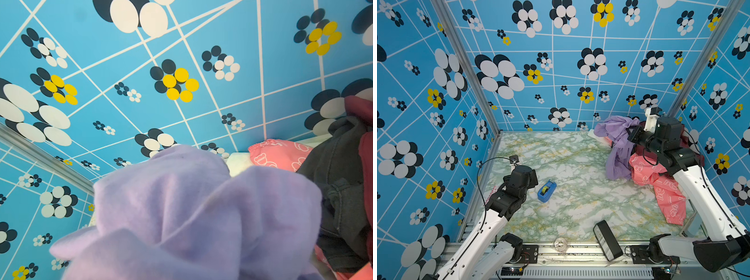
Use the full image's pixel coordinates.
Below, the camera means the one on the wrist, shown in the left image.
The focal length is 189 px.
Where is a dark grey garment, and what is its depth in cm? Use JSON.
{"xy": [339, 183], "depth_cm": 26.6}
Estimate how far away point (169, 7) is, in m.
0.344
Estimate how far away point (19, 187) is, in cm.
68.9
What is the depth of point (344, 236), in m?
0.248
